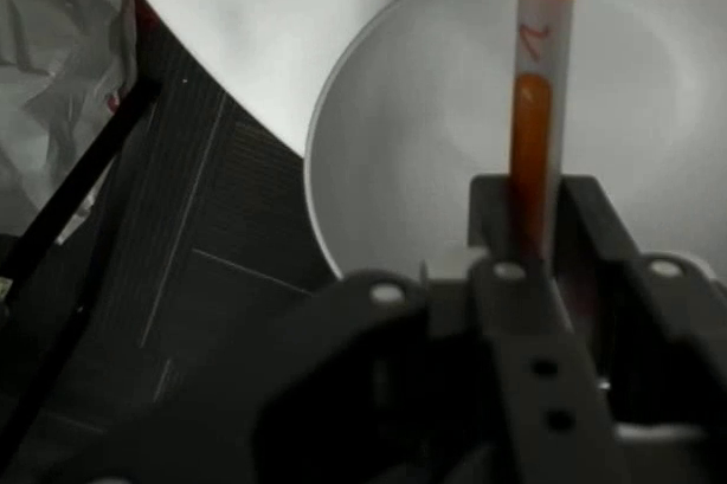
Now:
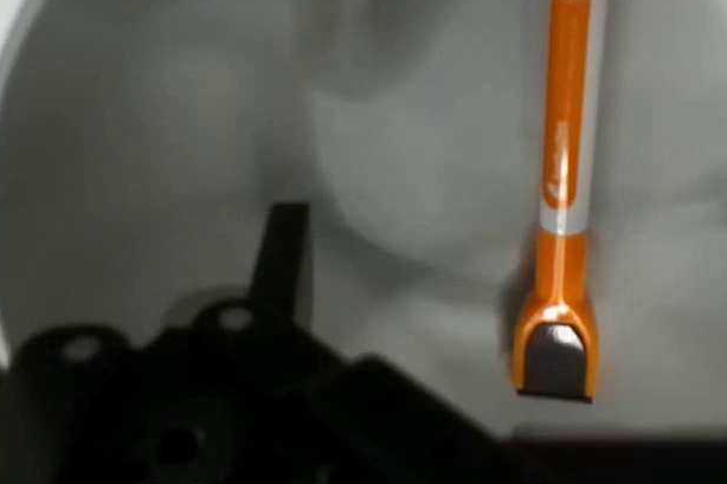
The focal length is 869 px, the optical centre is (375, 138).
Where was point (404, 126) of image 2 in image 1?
[483, 93]
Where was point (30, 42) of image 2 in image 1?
[368, 40]
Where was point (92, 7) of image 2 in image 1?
[389, 27]
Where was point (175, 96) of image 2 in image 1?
[387, 64]
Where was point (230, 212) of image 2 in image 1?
[389, 127]
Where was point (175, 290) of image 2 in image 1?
[363, 162]
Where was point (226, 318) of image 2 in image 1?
on the gripper
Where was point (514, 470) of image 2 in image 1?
on the gripper
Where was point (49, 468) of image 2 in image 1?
on the gripper
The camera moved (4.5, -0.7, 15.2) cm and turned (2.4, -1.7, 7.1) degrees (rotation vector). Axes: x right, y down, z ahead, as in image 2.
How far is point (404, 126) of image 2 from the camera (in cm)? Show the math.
Match in image 1: (483, 93)
Lens distortion: small
Corrected for the turn = (483, 93) rotated by (-2.4, 1.7, -7.1) degrees = (505, 115)
Parallax in x = 505 - 404 = 101 px
Pixels from centre = 505 - 375 = 130 px
Depth = (focal length × move right - pixels from centre × move ahead) / parallax = (869 × 4.5 - 130 × 15.2) / 101 = (3910.5 - 1976) / 101 = 1934.5 / 101 = 19.2 cm
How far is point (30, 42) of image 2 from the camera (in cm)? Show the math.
Match in image 1: (368, 40)
Lens distortion: small
Corrected for the turn = (368, 40) rotated by (-2.4, 1.7, -7.1) degrees = (384, 77)
Parallax in x = 384 - 30 = 354 px
Pixels from centre = 384 - 375 = 9 px
Depth = (focal length × move right - pixels from centre × move ahead) / parallax = (869 × 4.5 - 9 × 15.2) / 354 = (3910.5 - 136.8) / 354 = 3773.7 / 354 = 10.7 cm
